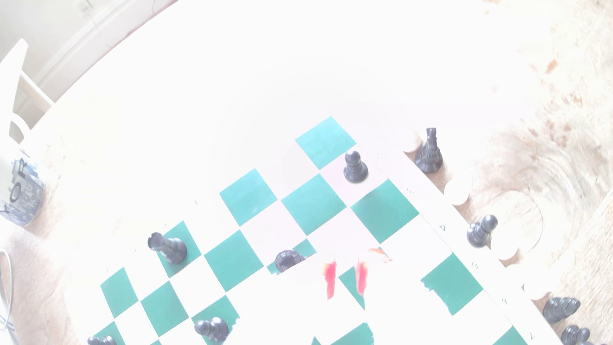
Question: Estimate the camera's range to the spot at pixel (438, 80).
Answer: Approximately 32.0 cm.

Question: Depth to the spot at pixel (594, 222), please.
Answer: It's roughly 24.4 cm from the lens.

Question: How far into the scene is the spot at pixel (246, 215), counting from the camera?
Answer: 29.7 cm, roughly.

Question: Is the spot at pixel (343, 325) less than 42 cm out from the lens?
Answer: Yes.

